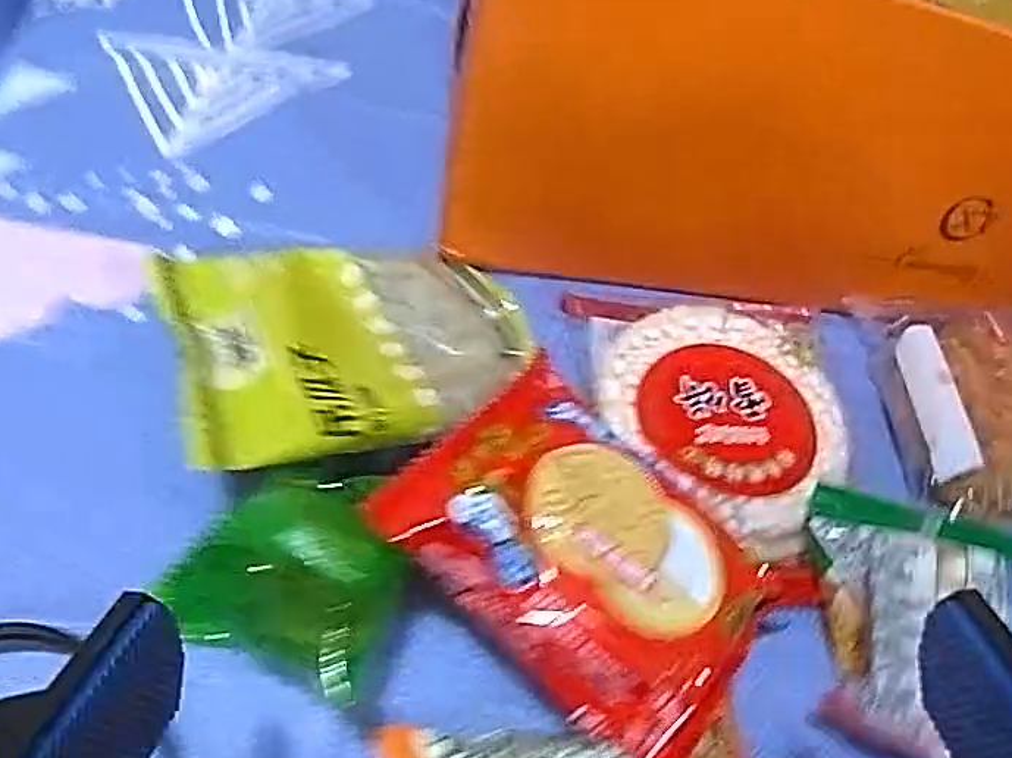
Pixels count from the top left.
Q: If you scatter-plot the objects' pixel coordinates on matplotlib's default y-up axes without inverting them, which of the green packet at pixel (x=306, y=354) or the red biscuit packet at pixel (x=607, y=586) is plotted lower?
A: the green packet
Q: To set a sponge in the same half of the image as the green packet at pixel (x=306, y=354), should the robot put it in the right or left half?
A: left
Q: From the camera's view, which side of the red biscuit packet at pixel (x=607, y=586) faces away from the green packet at pixel (x=306, y=354), left or right, so a sideways reach there won't hit the green packet at pixel (x=306, y=354)?
A: right
